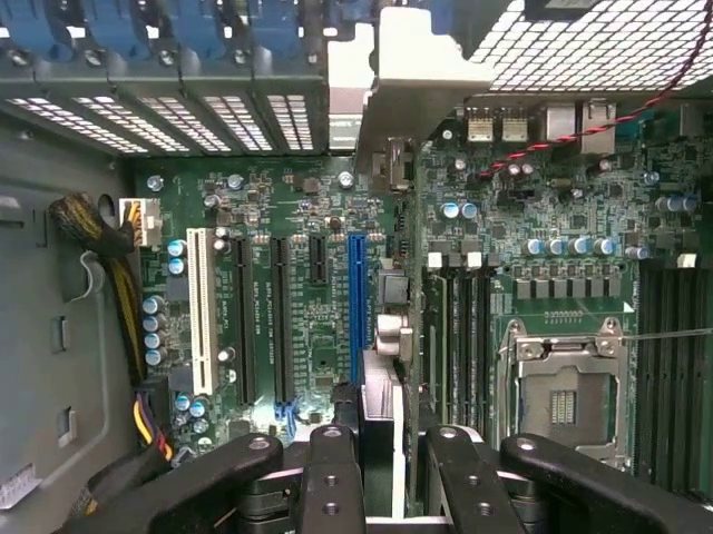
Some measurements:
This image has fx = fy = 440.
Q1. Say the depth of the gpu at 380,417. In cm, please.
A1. 11.8cm

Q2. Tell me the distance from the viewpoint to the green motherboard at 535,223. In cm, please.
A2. 24.0cm

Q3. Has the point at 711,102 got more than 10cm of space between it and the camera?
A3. yes

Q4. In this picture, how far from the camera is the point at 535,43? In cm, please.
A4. 15.0cm

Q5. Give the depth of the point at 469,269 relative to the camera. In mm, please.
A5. 225mm

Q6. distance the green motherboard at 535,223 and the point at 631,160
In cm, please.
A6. 6.4cm

